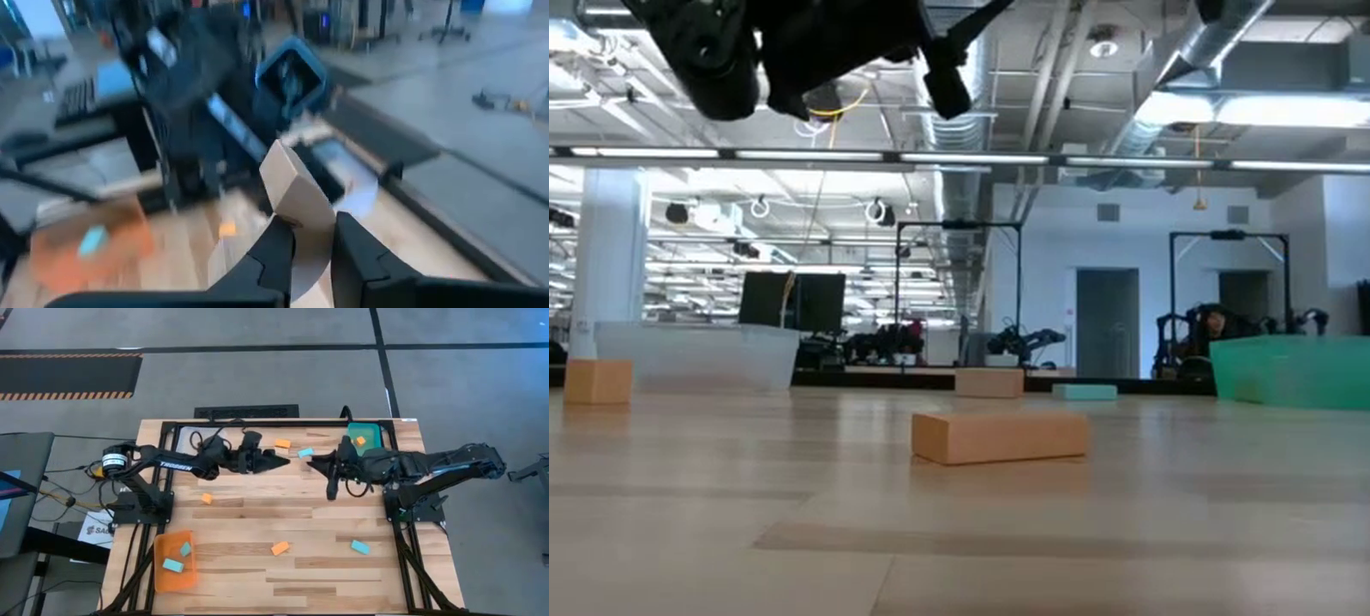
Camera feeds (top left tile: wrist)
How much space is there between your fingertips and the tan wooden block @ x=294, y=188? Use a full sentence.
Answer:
The distance separating the tan wooden block @ x=294, y=188 from the fingertips is 0.019 metres.
